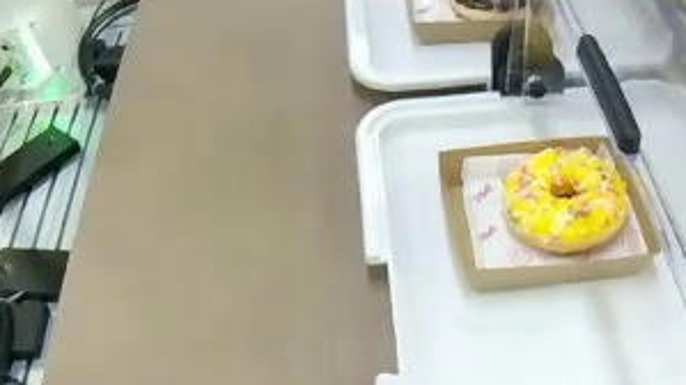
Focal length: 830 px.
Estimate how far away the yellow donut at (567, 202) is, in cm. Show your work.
Physical size ≈ 9.1 cm
Edges: (505, 200), (627, 200)
Size in the image = 627 - 505 = 122 px
Distance = focal length · physical size / size in the image = 830 · 9.1 / 122 = 61.9 cm
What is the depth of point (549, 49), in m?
0.680
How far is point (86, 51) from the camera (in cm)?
107.4
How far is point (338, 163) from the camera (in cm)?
70.1
